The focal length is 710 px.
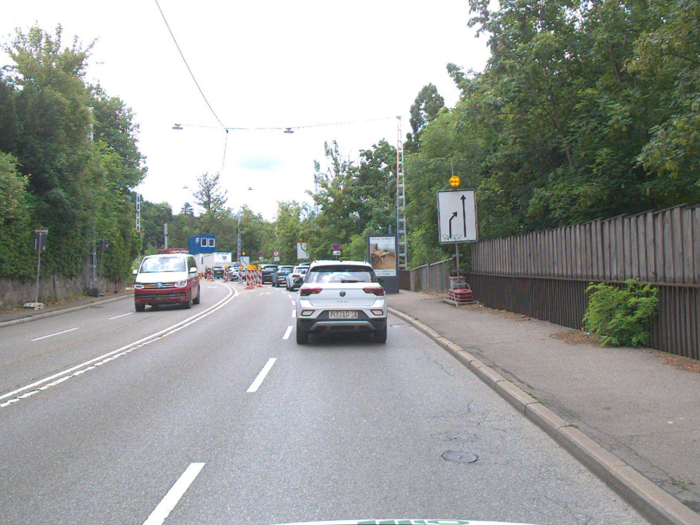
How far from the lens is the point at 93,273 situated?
128 ft

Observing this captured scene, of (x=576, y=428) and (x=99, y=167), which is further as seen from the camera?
(x=99, y=167)

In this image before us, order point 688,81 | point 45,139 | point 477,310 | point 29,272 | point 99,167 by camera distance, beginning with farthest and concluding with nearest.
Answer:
point 99,167
point 45,139
point 29,272
point 477,310
point 688,81

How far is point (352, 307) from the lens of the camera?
1273 cm

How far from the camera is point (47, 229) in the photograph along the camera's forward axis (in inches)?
1084

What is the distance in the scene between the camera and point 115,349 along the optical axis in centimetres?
1290

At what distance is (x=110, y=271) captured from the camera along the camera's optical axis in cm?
4249

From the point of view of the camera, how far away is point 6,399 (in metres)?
8.27

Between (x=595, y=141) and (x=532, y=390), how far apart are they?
10.2 m

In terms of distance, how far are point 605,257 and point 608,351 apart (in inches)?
101

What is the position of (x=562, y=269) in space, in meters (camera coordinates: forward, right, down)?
(14.59, 4.44, 0.13)

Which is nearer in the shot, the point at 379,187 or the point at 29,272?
the point at 29,272

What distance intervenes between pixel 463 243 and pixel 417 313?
5.23m

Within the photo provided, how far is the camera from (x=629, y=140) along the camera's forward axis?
16405 millimetres

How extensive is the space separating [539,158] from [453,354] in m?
9.78

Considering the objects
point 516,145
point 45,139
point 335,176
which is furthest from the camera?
point 335,176

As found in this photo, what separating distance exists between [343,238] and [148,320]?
137ft

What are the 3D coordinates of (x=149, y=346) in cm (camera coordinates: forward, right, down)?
(1321, -369, 148)

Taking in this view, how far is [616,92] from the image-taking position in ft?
52.2

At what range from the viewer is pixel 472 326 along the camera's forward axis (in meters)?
15.3

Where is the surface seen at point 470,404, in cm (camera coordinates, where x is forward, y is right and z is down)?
(780, 133, 150)

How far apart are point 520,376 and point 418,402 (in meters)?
1.60

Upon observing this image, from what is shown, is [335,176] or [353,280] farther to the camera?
[335,176]
